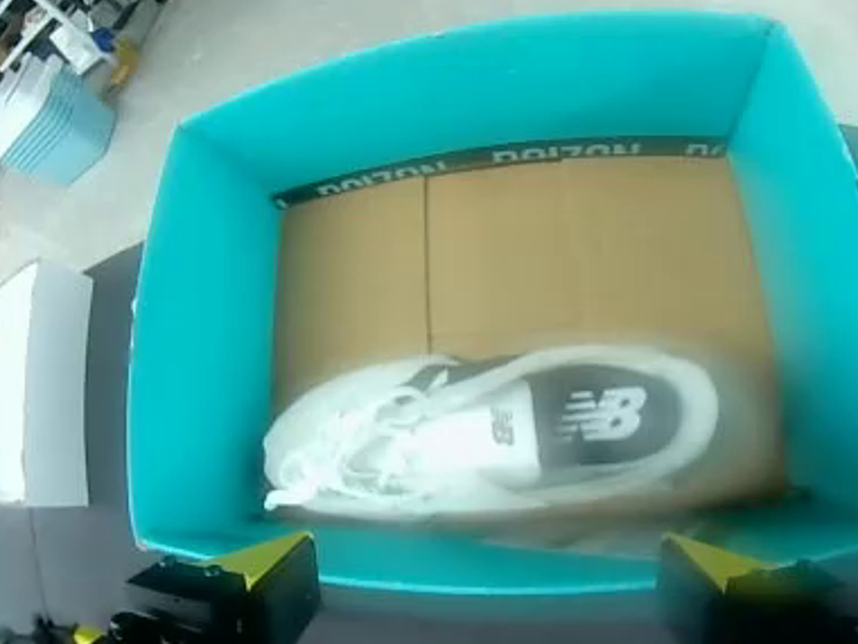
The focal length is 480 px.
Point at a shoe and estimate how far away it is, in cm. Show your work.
Pixel: (421, 437)
Opposite edges: (489, 359), (499, 514)
Apparent size = √((499 - 489)² + (514 - 359)²) = 155 px
Actual size ≈ 8.2 cm
Depth = focal length · actual size / apparent size = 480 · 8.2 / 155 = 25.4 cm
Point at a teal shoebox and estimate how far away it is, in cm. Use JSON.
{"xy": [585, 80], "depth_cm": 26.1}
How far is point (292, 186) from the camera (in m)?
0.362
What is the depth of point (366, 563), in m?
0.206
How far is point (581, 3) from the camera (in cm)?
126.8
